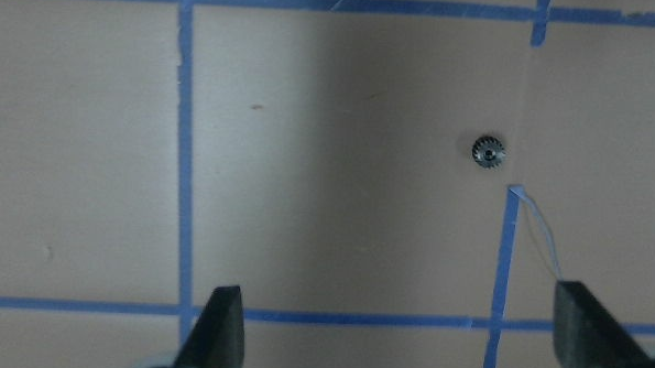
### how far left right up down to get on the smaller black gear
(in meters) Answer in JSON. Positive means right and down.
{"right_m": 0.080, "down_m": -0.008}

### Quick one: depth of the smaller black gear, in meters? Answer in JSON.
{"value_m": 0.363}

